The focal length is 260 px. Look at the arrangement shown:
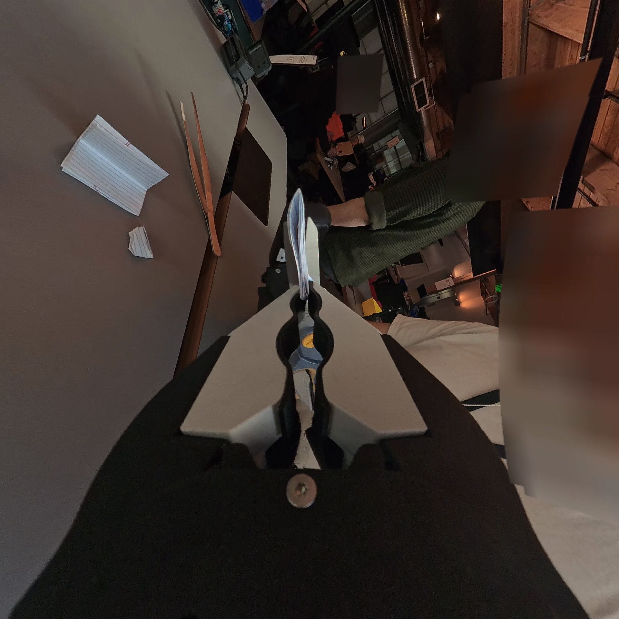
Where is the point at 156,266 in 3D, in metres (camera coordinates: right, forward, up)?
(-0.161, 0.273, 0.046)

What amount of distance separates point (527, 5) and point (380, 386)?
4962mm

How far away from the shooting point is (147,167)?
258 mm

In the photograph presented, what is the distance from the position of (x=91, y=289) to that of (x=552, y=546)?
500 mm

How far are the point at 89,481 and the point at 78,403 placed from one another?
2.05 inches

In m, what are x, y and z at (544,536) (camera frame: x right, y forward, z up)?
(0.243, 0.269, -0.235)

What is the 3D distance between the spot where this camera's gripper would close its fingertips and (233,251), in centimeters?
28.3

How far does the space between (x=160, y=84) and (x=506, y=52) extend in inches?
188.24

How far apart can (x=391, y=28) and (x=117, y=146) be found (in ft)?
22.18

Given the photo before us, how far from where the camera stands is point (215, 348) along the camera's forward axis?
9.0 centimetres

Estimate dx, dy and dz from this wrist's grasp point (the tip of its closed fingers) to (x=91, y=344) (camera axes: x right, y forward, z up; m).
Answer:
(-0.168, 0.048, -0.041)

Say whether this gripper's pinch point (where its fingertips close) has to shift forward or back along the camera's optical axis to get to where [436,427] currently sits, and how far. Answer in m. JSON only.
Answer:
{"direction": "back", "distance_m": 0.088}

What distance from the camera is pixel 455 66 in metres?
3.31

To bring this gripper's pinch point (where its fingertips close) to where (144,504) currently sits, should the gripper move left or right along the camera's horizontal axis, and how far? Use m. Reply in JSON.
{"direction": "left", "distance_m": 0.031}

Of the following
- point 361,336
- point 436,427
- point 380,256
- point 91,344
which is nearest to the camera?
point 436,427

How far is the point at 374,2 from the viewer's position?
4.56 m

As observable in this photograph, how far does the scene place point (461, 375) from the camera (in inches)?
15.39

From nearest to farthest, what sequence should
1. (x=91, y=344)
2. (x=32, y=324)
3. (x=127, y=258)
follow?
(x=32, y=324)
(x=91, y=344)
(x=127, y=258)

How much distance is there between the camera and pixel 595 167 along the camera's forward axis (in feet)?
9.69

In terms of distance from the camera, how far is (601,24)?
1.97m

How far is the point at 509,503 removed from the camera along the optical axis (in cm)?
5.1

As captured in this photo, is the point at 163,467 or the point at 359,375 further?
the point at 359,375

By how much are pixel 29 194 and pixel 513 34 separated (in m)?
4.99

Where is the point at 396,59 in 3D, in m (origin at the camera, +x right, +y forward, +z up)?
(1.632, 4.895, 4.718)

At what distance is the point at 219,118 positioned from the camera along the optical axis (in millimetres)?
498

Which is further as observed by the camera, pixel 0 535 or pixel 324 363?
pixel 0 535

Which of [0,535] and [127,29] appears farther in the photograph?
[127,29]
